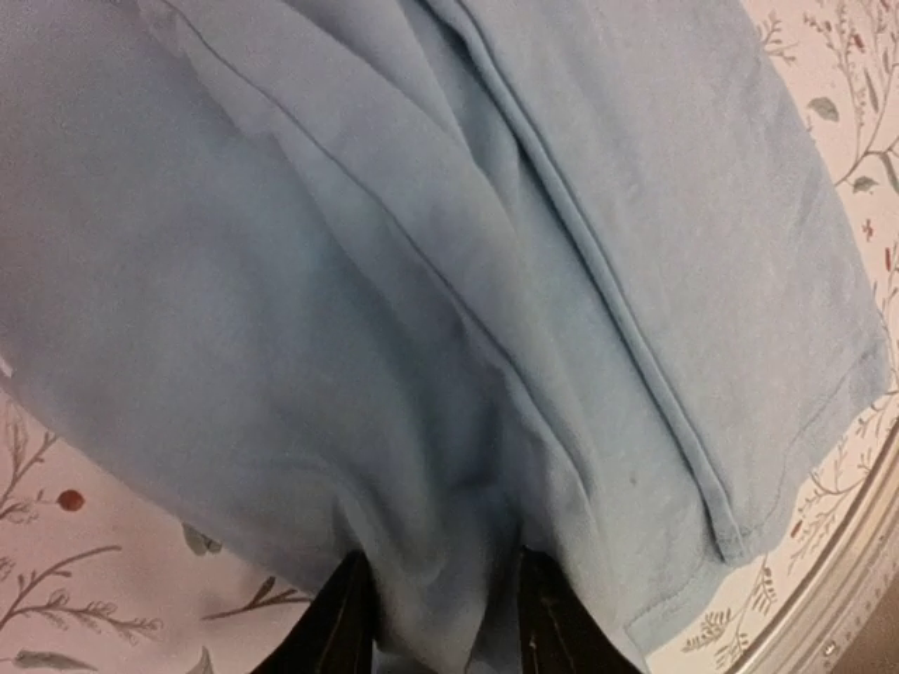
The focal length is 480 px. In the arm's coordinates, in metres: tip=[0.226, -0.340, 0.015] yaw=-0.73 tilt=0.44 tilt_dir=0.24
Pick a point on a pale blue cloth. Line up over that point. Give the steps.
Pale blue cloth: at (495, 277)
Going straight down, the gripper lands at: (446, 572)
Error right in the picture ≈ 0.006 m
Error up in the picture ≈ 0.063 m
Picture right, in the arm's axes = (cos(yaw), sin(yaw)) = (cos(-0.73), sin(-0.73)) = (0.745, -0.667)
Picture up, in the arm's axes = (-sin(yaw), cos(yaw)) = (0.667, 0.745)
Move = error right × picture right + error up × picture up = 0.006 × (0.745, -0.667) + 0.063 × (0.667, 0.745) = (0.046, 0.043) m
Target = tip + move = (0.226, -0.340) + (0.046, 0.043) = (0.272, -0.297) m
Length of the move = √(0.046² + 0.043²) = 0.063 m
Already lined up (within 0.02 m)? 0.063 ≥ 0.02, so no
